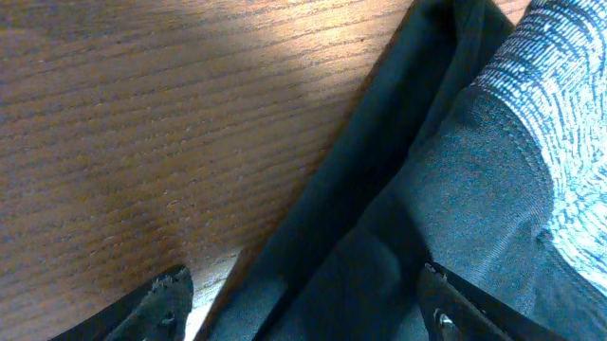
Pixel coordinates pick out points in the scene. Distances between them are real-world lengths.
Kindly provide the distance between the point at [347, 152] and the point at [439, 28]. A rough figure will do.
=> 7 cm
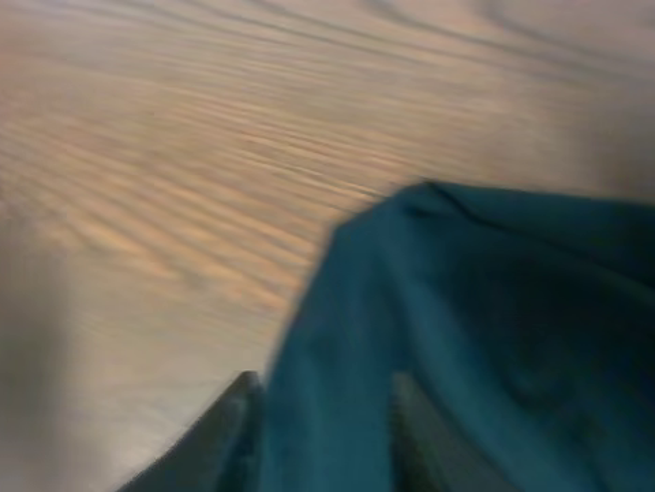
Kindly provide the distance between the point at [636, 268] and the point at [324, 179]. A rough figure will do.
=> 18 cm
